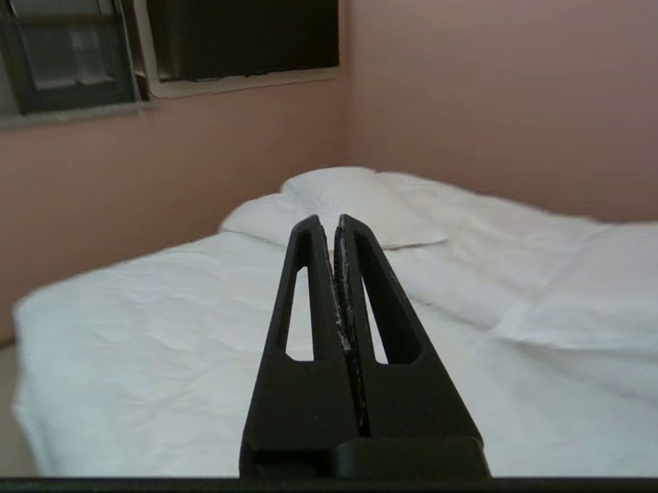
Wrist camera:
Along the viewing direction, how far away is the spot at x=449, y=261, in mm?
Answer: 1333 mm
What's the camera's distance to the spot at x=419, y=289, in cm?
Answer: 130.3 cm
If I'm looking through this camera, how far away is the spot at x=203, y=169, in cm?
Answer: 256.2 cm
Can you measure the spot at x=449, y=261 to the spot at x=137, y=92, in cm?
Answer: 183.1 cm
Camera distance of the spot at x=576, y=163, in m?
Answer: 2.149 m
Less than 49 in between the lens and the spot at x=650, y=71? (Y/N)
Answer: N
